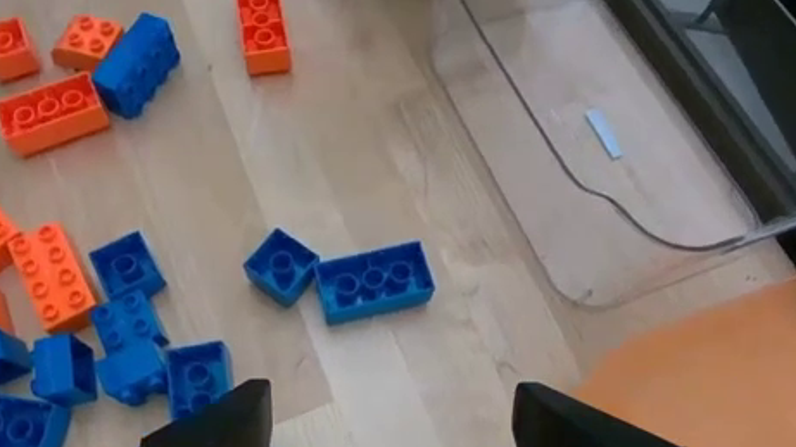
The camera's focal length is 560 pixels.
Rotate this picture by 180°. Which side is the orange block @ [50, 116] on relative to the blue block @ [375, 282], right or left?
right

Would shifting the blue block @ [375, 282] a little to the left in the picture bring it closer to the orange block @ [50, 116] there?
yes

